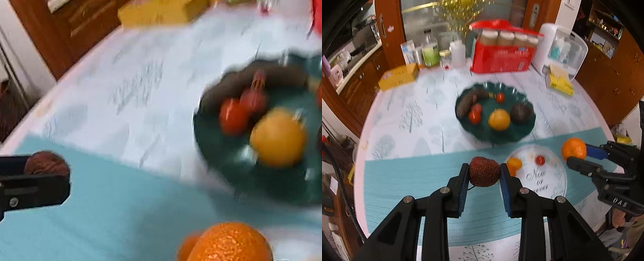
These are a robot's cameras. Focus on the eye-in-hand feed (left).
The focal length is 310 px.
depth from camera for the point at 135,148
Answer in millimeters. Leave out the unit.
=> 392
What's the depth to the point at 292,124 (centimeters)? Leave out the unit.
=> 26.3
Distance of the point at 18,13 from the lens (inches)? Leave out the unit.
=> 46.5
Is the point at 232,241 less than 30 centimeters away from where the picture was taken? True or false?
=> true
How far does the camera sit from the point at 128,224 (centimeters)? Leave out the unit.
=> 31.4
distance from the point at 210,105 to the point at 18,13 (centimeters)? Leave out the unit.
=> 119.4
